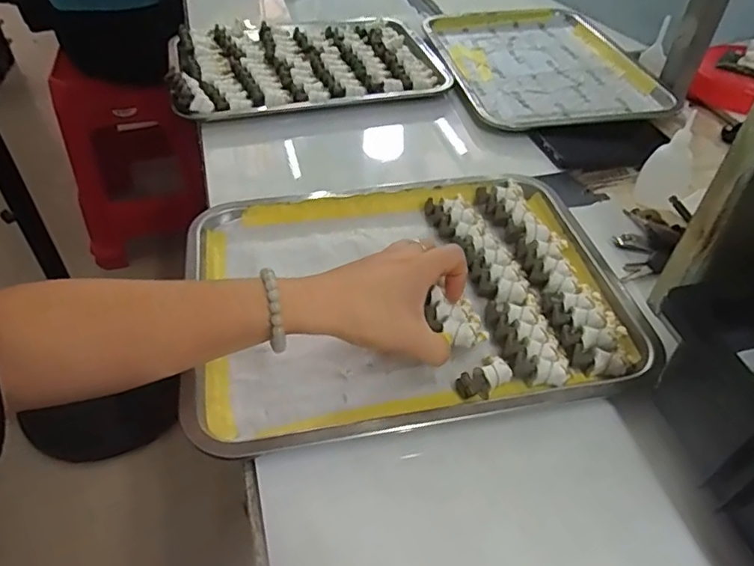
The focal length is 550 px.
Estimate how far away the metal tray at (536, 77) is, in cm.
77.4
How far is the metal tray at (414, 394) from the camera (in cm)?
45.7
